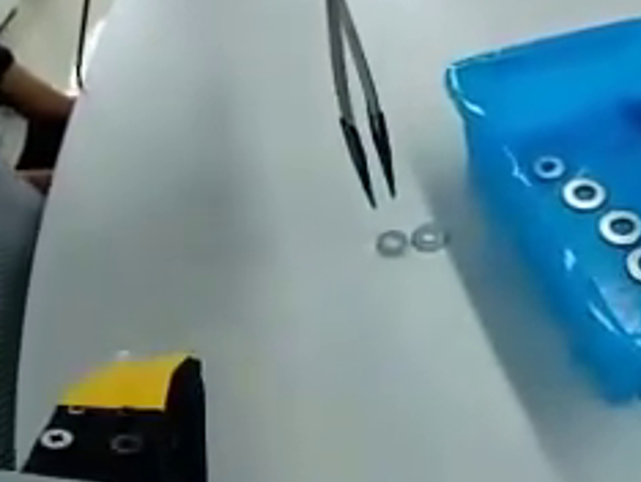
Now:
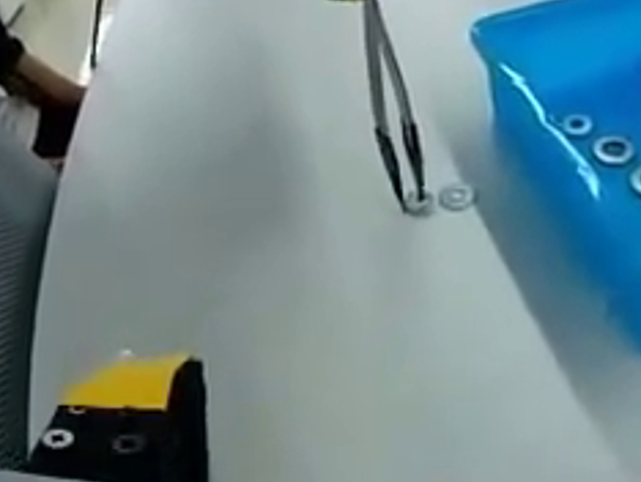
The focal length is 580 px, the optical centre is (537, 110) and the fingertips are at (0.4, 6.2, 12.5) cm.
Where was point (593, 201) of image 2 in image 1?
[561, 247]
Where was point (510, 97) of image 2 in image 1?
[484, 140]
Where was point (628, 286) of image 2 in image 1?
[592, 334]
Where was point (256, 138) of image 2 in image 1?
[234, 166]
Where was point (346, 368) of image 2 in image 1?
[318, 402]
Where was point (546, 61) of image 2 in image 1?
[522, 103]
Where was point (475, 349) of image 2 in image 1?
[442, 390]
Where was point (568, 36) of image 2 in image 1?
[545, 79]
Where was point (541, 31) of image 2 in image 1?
[518, 73]
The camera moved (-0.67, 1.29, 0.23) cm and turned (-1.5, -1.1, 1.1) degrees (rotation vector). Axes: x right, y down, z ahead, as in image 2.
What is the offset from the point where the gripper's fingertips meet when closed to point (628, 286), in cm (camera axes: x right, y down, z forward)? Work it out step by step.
In image 1: (592, 334)
Lens distortion: too large to triangulate
Depth by eye ~ 18.1 cm
Right of the camera ~ 3.0 cm
Down from the camera ~ 5.7 cm
Offset = (right, down, depth) - fingertips = (3.0, 5.7, 18.1) - (0.4, 6.2, 12.5) = (2.6, -0.5, 5.6) cm
Between the fingers? no
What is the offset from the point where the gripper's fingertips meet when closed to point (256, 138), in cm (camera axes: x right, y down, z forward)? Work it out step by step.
In image 1: (234, 166)
Lens distortion: too large to triangulate
Depth by eye ~ 28.7 cm
Right of the camera ~ -15.2 cm
Down from the camera ~ 1.5 cm
Offset = (right, down, depth) - fingertips = (-15.2, 1.5, 28.7) - (0.4, 6.2, 12.5) = (-15.6, -4.7, 16.2) cm
Between the fingers? no
